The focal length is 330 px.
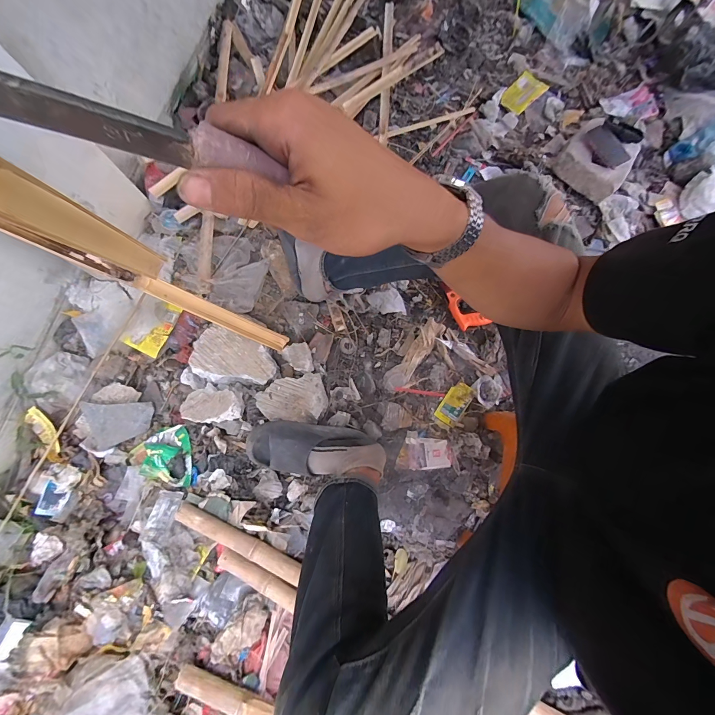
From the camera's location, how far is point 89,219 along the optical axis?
0.988 ft

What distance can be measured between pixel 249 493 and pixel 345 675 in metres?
0.520

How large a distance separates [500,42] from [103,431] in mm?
1666

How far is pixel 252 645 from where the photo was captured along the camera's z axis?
66.8 centimetres

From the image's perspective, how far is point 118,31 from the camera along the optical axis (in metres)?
0.794

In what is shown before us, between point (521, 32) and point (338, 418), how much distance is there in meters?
1.367

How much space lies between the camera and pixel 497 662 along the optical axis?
13.87 inches

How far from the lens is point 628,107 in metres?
1.003

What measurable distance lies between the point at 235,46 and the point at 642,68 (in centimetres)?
129.3

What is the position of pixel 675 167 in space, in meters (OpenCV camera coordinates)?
(0.932, -0.556, 0.955)

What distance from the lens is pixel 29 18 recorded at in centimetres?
63.6

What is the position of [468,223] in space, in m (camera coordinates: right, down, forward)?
(0.075, -0.090, 0.220)

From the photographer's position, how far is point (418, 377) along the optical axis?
32.48 inches

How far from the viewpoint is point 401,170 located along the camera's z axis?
0.621 feet

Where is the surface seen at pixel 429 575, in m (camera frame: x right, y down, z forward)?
(0.156, 0.474, 0.707)

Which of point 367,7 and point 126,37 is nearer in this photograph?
point 126,37

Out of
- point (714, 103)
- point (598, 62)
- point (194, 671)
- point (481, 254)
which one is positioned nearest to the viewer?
point (481, 254)

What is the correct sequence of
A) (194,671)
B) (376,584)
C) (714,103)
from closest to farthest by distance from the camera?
(376,584) < (194,671) < (714,103)

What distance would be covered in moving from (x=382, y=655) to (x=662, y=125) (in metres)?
1.516

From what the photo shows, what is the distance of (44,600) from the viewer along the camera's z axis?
70.6cm

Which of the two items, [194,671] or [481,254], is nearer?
[481,254]

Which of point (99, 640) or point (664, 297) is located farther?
point (99, 640)

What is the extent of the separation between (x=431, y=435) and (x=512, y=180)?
539 millimetres
